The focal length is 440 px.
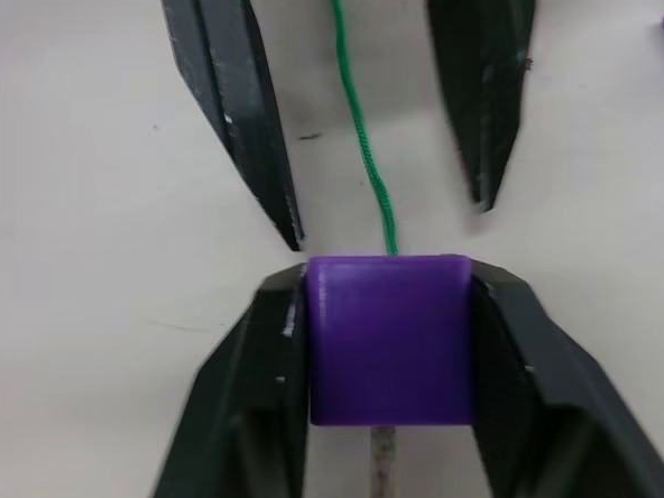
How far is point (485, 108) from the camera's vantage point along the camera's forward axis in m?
0.087

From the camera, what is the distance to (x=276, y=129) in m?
0.087

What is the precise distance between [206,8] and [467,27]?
51 millimetres

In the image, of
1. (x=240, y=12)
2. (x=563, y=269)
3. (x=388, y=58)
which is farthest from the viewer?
(x=388, y=58)

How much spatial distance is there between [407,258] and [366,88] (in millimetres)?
61

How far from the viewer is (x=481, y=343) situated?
0.075 metres

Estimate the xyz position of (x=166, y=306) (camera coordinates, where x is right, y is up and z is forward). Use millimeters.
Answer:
(-40, -14, 106)

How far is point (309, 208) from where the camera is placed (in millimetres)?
110

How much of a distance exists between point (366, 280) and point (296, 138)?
0.177ft

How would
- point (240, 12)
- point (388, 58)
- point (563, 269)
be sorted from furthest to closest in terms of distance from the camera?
point (388, 58), point (563, 269), point (240, 12)

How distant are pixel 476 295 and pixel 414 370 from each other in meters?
0.017

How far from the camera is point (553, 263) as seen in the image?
0.102 m

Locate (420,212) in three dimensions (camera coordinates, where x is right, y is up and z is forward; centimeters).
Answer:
(2.2, 0.9, 10.8)

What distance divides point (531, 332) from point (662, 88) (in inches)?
3.79

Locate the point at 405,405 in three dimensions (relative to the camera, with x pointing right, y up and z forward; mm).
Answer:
(13, -27, 76)

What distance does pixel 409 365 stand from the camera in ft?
0.252

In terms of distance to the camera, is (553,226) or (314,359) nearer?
(314,359)

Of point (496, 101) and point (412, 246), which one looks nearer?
point (496, 101)

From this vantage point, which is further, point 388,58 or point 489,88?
point 388,58

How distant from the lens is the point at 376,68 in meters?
0.121

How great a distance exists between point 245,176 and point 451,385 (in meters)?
0.053

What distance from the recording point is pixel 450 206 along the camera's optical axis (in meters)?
0.108

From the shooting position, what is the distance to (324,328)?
78 millimetres
